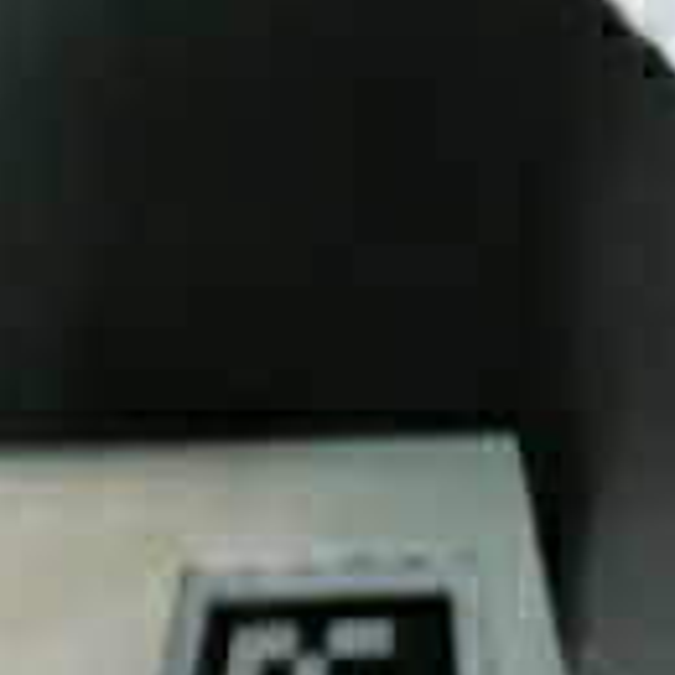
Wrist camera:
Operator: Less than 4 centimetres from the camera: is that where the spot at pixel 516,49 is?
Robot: Nope.
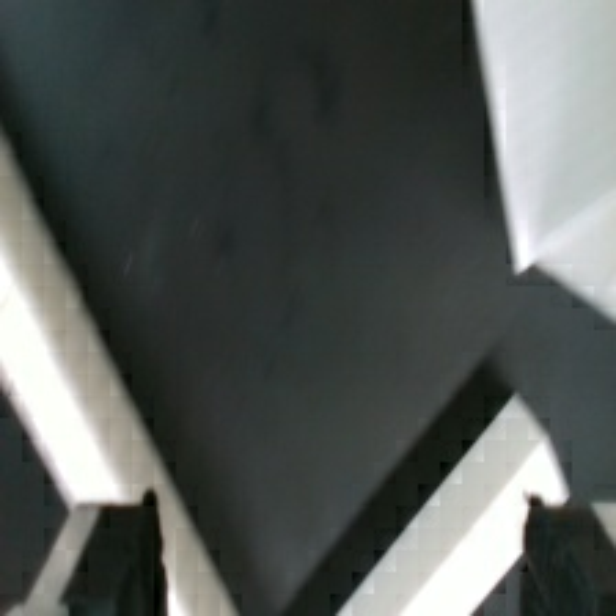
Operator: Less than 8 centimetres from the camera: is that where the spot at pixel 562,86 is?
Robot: Nope.
